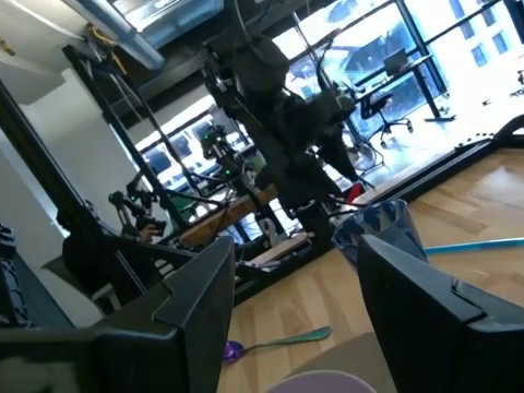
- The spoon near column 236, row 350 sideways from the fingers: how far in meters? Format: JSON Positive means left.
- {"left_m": 0.059}
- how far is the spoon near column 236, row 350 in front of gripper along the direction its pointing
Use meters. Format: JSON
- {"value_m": 0.296}
